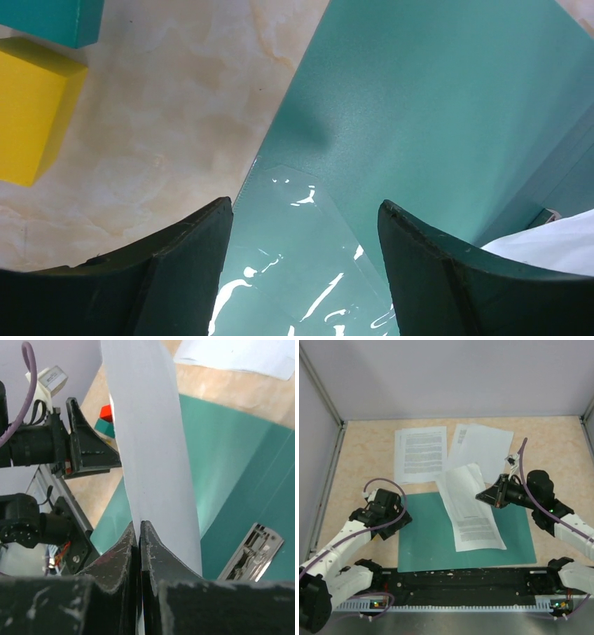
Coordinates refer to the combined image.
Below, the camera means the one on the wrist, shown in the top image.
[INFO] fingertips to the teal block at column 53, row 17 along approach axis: 0.020 meters
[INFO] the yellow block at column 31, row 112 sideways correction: 0.099 meters to the left
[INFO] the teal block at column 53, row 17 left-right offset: 0.082 meters to the left
